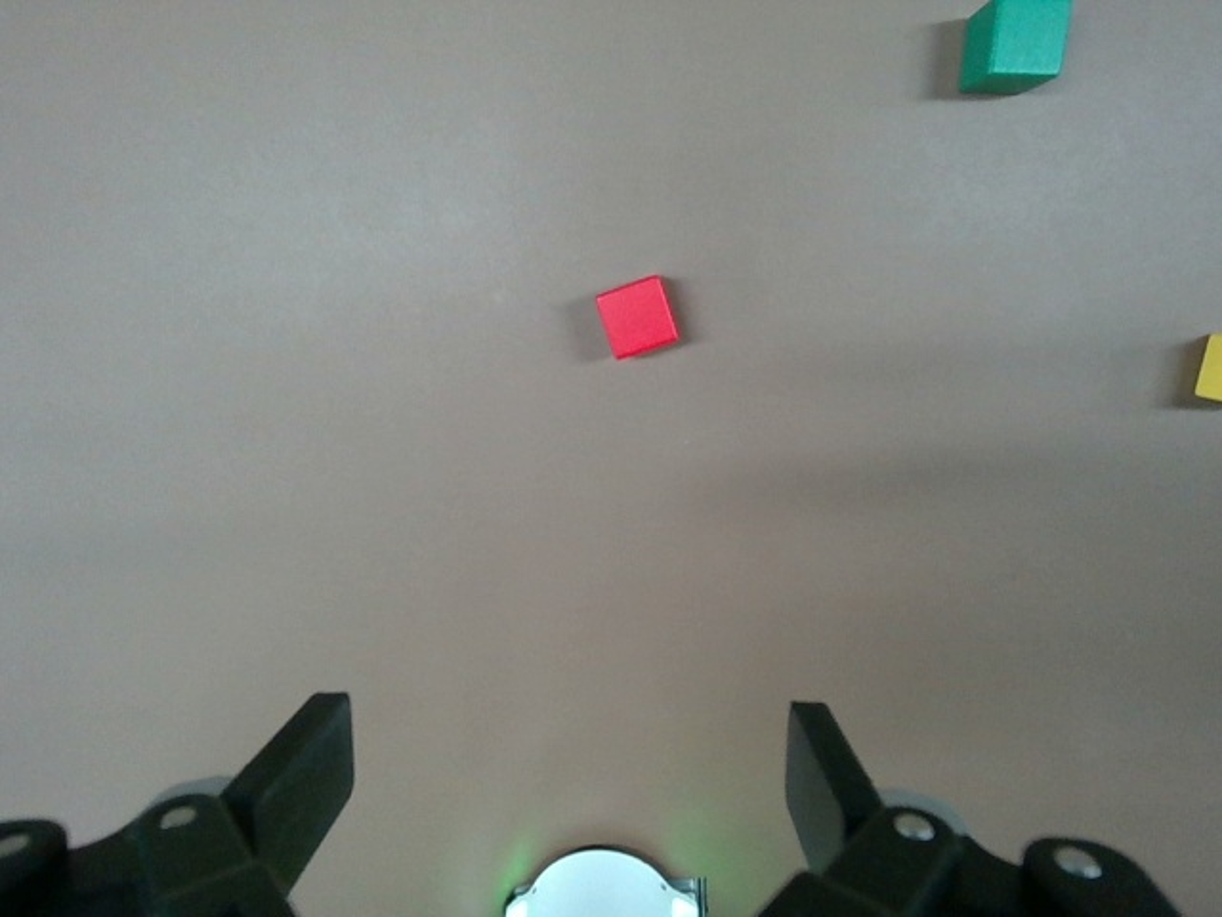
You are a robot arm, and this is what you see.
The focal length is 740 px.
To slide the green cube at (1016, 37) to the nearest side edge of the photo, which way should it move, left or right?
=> Right.
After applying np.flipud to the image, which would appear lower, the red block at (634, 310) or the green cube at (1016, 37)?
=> The green cube.
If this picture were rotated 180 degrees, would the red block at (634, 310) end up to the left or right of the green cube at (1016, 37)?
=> Right.
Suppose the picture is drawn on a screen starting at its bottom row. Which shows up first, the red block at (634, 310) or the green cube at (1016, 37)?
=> The red block.
